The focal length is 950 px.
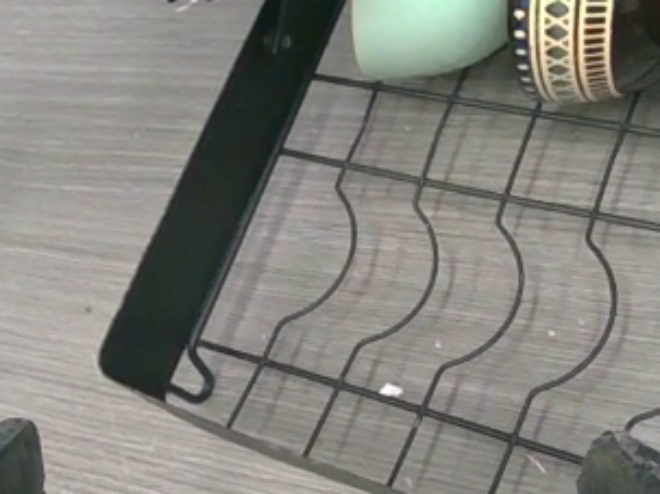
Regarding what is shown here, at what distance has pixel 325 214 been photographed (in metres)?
0.42

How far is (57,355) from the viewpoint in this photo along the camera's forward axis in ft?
1.44

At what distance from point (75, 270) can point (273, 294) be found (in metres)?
0.11

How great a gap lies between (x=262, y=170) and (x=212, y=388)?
95mm

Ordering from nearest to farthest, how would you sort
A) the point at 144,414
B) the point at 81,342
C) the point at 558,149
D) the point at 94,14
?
the point at 558,149
the point at 144,414
the point at 81,342
the point at 94,14

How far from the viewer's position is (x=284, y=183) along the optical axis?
0.43m

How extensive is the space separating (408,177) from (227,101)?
7.7 cm

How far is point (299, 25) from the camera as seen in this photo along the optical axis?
0.40 metres

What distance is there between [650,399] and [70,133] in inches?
12.38

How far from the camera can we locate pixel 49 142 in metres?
0.49

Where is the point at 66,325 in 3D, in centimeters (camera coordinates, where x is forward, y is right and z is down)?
(44.4, -12.4, 3.7)

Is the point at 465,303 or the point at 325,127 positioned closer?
the point at 465,303

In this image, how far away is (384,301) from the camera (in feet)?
1.27

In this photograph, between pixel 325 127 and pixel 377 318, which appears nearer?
pixel 377 318

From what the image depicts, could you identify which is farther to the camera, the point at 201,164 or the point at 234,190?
the point at 234,190

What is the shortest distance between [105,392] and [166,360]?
0.07m

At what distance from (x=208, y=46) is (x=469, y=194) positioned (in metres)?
0.18

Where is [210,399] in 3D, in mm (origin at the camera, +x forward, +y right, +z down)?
(399, -51, 65)

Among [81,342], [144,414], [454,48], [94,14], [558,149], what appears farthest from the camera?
[94,14]

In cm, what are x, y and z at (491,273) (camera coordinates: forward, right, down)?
(37.3, 6.4, 1.1)

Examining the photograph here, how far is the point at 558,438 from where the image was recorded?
0.34 meters

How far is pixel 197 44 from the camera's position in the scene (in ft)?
1.59

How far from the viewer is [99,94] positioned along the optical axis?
49.6 cm
